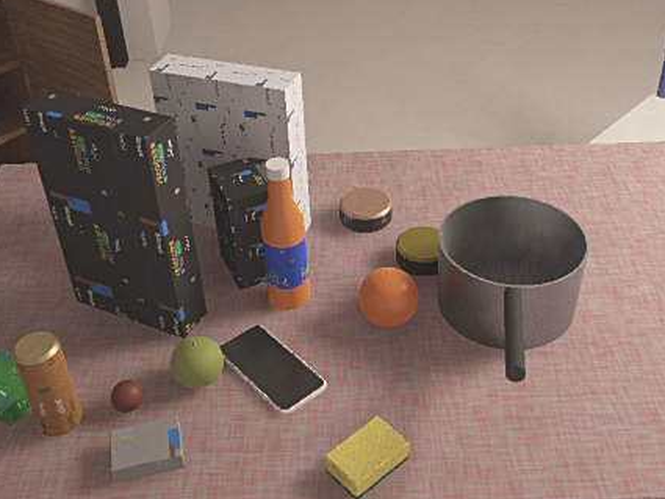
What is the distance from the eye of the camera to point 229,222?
116.3 centimetres

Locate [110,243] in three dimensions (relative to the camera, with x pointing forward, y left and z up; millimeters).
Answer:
(1108, 294, 9)

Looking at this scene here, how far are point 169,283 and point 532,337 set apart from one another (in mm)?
484

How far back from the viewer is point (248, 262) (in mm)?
1209

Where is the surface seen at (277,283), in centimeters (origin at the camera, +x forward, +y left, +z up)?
(117.0, 7.6, -4.8)

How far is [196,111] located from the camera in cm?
122.0

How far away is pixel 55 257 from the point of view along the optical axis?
131.3 cm

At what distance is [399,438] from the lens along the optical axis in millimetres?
980

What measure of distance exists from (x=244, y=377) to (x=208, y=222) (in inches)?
13.60

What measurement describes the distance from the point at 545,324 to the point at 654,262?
0.876ft

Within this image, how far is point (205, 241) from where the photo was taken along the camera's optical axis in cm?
132.9

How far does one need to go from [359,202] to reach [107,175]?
445 millimetres

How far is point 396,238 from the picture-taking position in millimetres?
1317

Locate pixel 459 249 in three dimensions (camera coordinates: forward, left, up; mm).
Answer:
(1232, -188, 0)

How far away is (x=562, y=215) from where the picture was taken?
1167 mm

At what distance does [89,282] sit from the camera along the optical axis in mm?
1185
